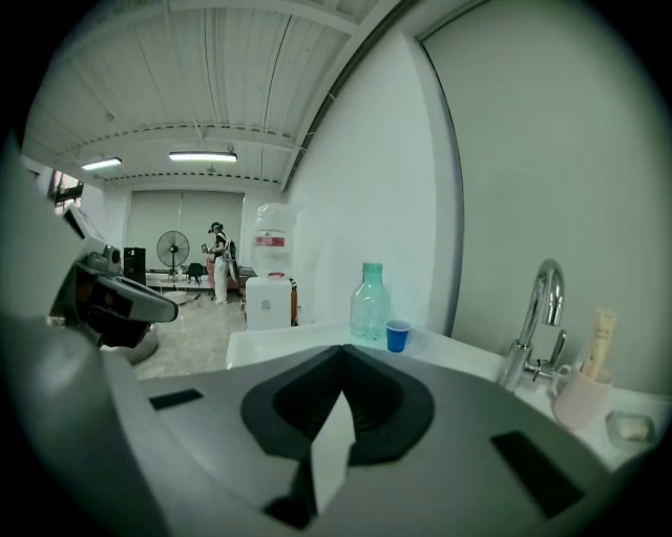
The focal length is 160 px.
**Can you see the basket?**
no

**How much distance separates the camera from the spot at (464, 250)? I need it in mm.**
446 mm

